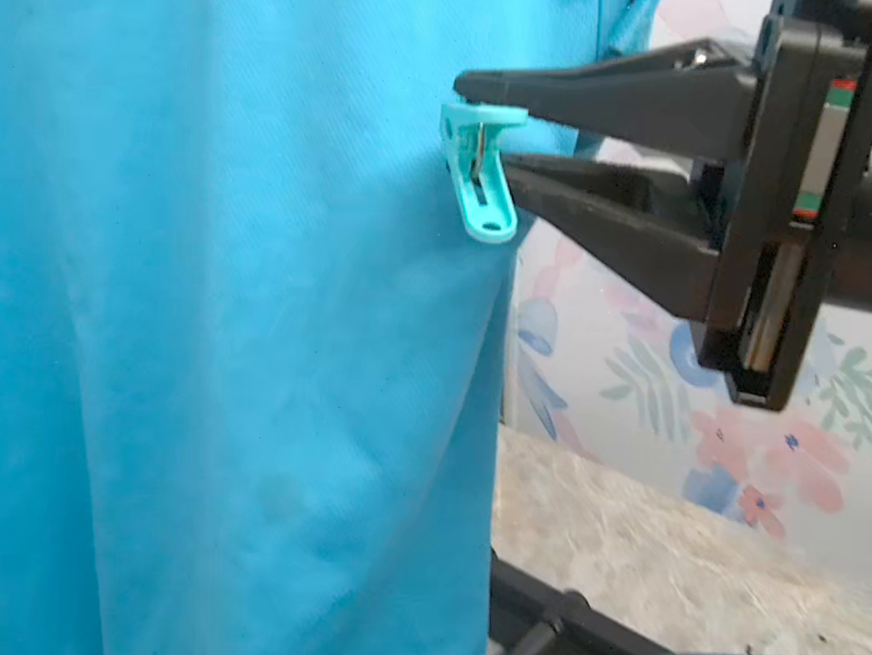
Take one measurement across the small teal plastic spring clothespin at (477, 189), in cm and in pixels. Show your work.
Physical size ≈ 3.2 cm
Endpoints: (473, 236), (486, 106)
Apparent size = √((486 - 473)² + (236 - 106)²) = 131 px
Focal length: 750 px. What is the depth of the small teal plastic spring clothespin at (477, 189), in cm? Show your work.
Distance = focal length × physical size / apparent size = 750 × 3.2 / 131 = 18.3 cm
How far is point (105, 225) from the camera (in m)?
0.312
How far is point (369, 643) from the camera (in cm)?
27.4
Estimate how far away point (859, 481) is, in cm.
63.9
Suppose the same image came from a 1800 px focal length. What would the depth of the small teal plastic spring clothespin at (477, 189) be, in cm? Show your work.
Distance = focal length × physical size / apparent size = 1800 × 3.2 / 131 = 44.0 cm
